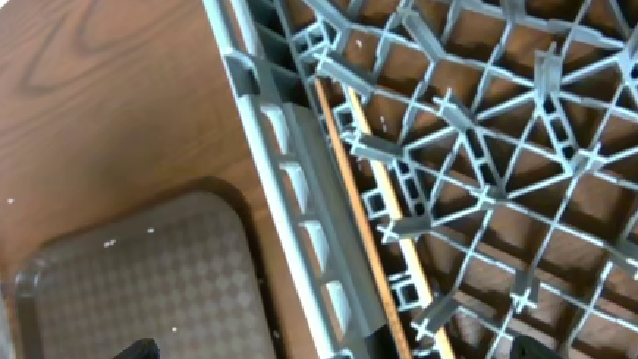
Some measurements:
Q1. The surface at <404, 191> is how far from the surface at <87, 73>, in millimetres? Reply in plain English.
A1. Going straight from the surface at <87, 73> to the surface at <404, 191> covers 352 mm.

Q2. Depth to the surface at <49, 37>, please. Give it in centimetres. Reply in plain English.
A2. From the viewpoint of this photo, the surface at <49, 37> is 51.5 cm away.

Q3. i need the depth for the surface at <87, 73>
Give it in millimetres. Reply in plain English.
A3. From the viewpoint of this photo, the surface at <87, 73> is 489 mm away.

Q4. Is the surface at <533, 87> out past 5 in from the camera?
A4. Yes.

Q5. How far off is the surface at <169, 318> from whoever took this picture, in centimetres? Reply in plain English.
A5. Seen from the camera, the surface at <169, 318> lies at a depth of 42.8 cm.

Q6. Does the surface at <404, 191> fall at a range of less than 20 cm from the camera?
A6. No.

